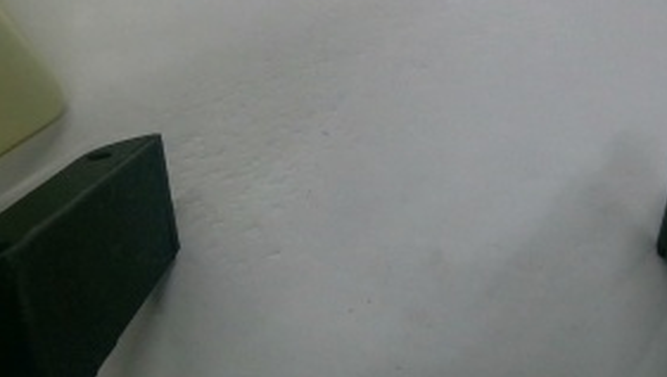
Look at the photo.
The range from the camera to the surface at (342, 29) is 12 centimetres.
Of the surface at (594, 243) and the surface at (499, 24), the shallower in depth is the surface at (594, 243).
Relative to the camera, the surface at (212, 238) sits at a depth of 10 centimetres.
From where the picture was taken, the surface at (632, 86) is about 11 centimetres away.
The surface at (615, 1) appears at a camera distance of 12 centimetres.
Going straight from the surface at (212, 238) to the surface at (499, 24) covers 8 centimetres.
